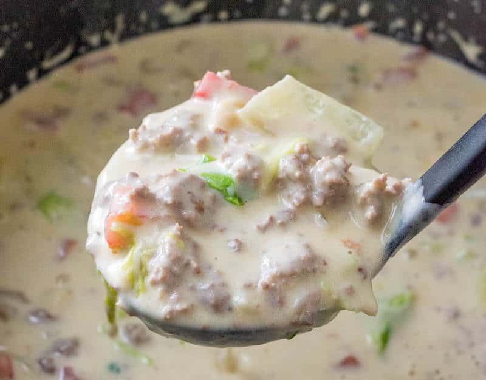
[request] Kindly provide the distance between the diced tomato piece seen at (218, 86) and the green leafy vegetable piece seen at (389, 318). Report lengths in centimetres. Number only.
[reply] 9.7
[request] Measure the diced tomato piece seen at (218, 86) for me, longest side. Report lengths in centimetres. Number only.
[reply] 1.8
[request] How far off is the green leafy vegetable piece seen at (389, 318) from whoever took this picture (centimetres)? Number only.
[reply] 33.5
